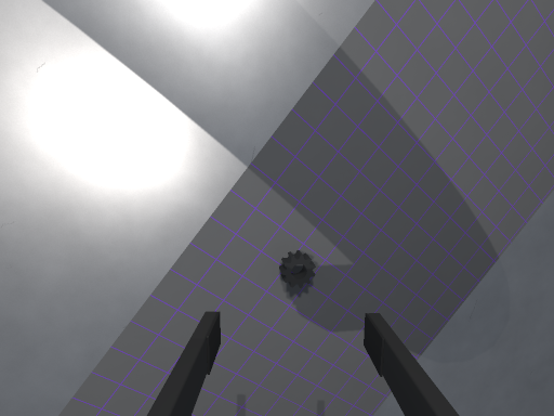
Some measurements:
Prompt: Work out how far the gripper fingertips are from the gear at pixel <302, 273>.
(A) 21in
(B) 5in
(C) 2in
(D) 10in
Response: B

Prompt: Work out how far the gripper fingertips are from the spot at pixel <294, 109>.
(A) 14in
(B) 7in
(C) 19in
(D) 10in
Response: B

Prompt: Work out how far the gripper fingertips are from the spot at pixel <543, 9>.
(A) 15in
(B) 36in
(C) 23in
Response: A

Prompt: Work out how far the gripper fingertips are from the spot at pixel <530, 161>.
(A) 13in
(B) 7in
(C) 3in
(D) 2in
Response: A

